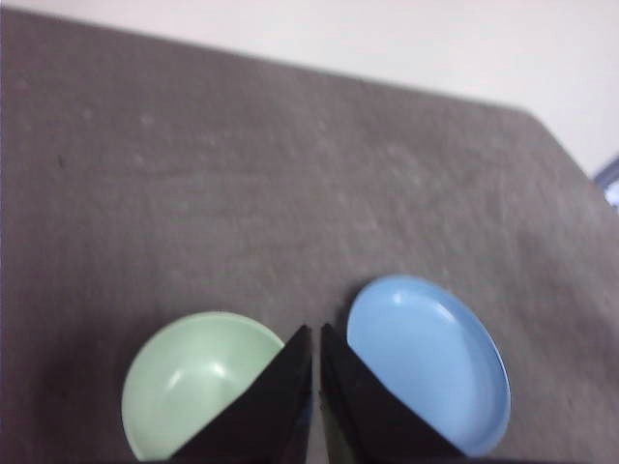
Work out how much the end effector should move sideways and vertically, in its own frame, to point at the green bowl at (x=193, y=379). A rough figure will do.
left by 11 cm / down by 18 cm
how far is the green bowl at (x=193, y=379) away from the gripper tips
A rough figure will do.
29 cm
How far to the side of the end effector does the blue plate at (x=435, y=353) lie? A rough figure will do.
right by 14 cm
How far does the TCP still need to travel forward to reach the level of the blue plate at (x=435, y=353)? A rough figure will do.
32 cm
